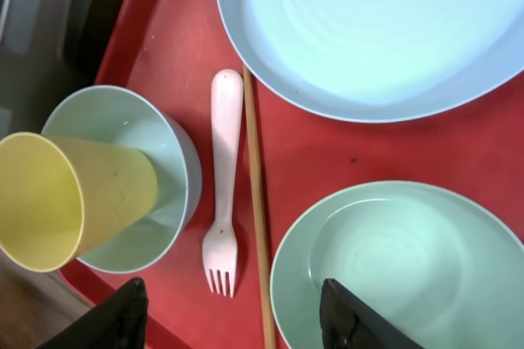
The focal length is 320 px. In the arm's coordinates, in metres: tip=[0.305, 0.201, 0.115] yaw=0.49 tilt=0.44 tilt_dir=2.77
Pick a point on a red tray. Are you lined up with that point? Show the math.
Red tray: pixel (473, 150)
Going straight down, the gripper lands at: (288, 210)
Offset right in the image ≈ 0.101 m
Offset up in the image ≈ 0.041 m
Image right, in the arm's axes = (cos(yaw), sin(yaw)) = (cos(0.49), sin(0.49)) = (0.882, 0.471)
Image up, in the arm's axes = (-sin(yaw), cos(yaw)) = (-0.471, 0.882)
Move = offset right × image right + offset up × image up = 0.101 × (0.882, 0.471) + 0.041 × (-0.471, 0.882) = (0.070, 0.084) m
New position = tip + move = (0.305, 0.201) + (0.070, 0.084) = (0.375, 0.285) m
Distance to move = √(0.070² + 0.084²) = 0.109 m
Lined up (within 0.02 m)? 0.109 ≥ 0.02, so no
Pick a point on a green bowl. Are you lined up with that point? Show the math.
Green bowl: pixel (398, 237)
Going straight down, the gripper lands at: (288, 210)
Offset right in the image ≈ 0.067 m
Offset up in the image ≈ -0.011 m
Image right, in the arm's axes = (cos(yaw), sin(yaw)) = (cos(0.49), sin(0.49)) = (0.882, 0.471)
Image up, in the arm's axes = (-sin(yaw), cos(yaw)) = (-0.471, 0.882)
Move = offset right × image right + offset up × image up = 0.067 × (0.882, 0.471) + (-0.011) × (-0.471, 0.882) = (0.064, 0.022) m
New position = tip + move = (0.305, 0.201) + (0.064, 0.022) = (0.369, 0.223) m
Distance to move = √(0.064² + 0.022²) = 0.068 m
Lined up (within 0.02 m)? 0.068 ≥ 0.02, so no
